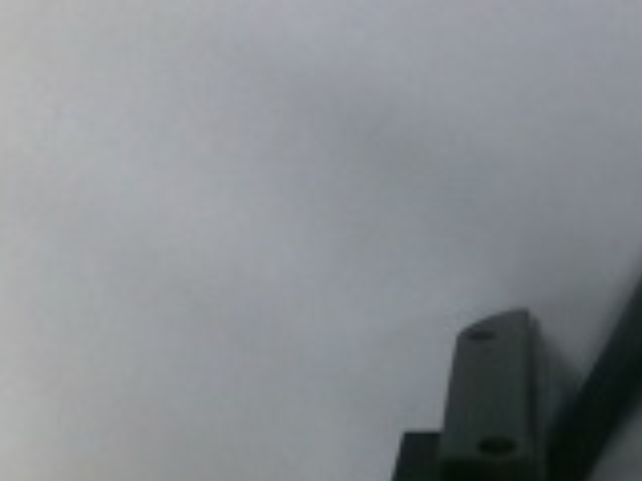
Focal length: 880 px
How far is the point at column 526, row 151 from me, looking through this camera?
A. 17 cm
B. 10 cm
B.
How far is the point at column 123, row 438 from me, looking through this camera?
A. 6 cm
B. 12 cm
B.
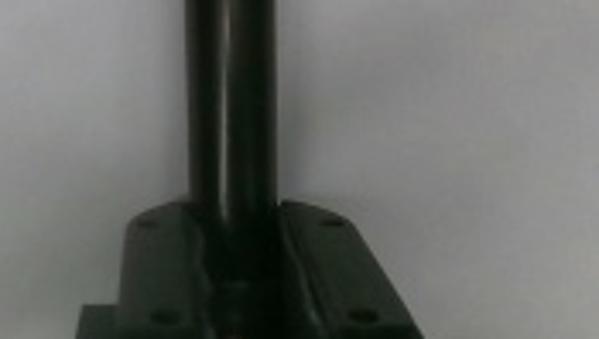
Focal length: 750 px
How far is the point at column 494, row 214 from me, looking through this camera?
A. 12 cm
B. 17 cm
A.
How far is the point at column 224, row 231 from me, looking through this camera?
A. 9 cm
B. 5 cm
A.
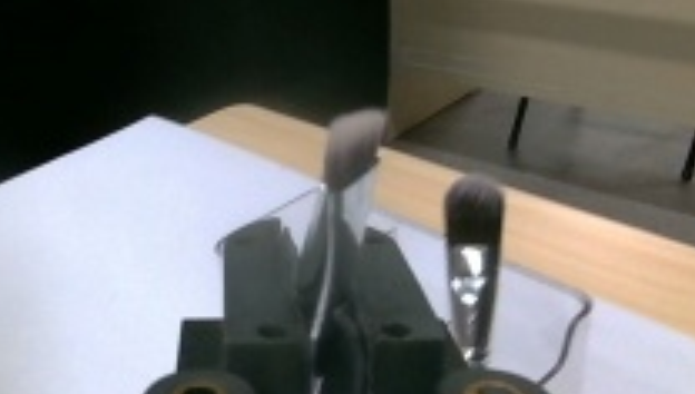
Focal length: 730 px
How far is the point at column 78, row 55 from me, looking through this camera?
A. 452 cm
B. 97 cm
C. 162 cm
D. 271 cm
B.
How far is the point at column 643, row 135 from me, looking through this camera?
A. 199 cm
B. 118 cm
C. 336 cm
A.
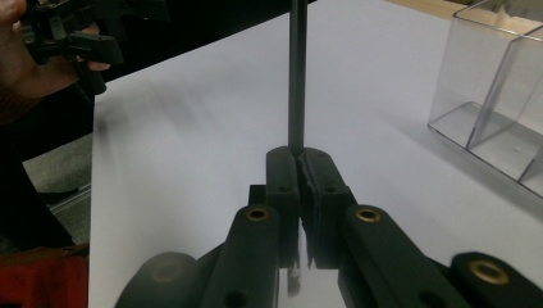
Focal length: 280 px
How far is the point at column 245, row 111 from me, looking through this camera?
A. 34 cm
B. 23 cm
A.
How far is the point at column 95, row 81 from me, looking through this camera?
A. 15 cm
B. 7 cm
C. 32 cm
C.
